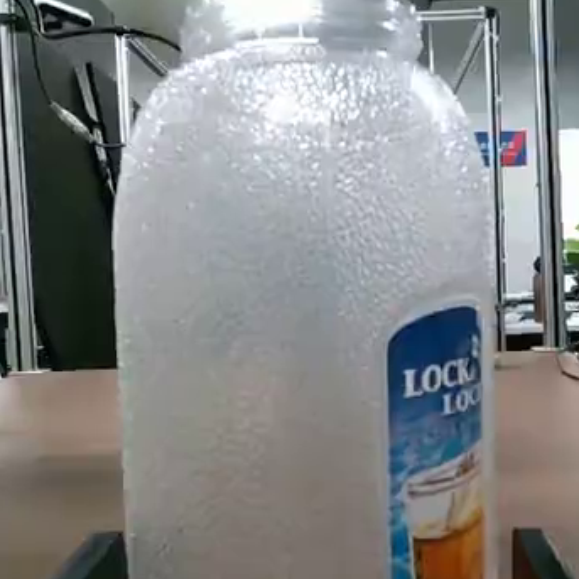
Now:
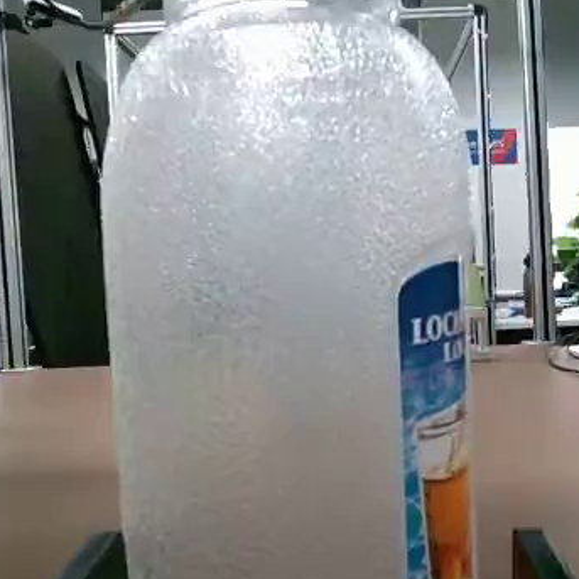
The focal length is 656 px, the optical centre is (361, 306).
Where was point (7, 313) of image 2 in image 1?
[16, 314]
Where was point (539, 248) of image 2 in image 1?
[549, 256]
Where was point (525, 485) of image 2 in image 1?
[540, 501]
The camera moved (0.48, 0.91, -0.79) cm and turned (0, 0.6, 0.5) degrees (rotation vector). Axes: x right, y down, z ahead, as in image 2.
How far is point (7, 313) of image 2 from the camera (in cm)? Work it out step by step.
Same point in image 1: (16, 314)
Lens distortion: small
With the camera's turn undone = (16, 314) rotated by (0, -0.6, -0.5) degrees = (7, 317)
Shift in y = 317 - 313 = 4 px, too small to triangulate
Depth: about 136.2 cm
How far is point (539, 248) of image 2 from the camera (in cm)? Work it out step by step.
Same point in image 1: (549, 256)
Lens distortion: small
With the camera's turn undone = (549, 256) rotated by (0, -0.6, -0.5) degrees = (541, 255)
Shift in y = 255 - 248 = 7 px, too small to triangulate
Depth: about 148.1 cm
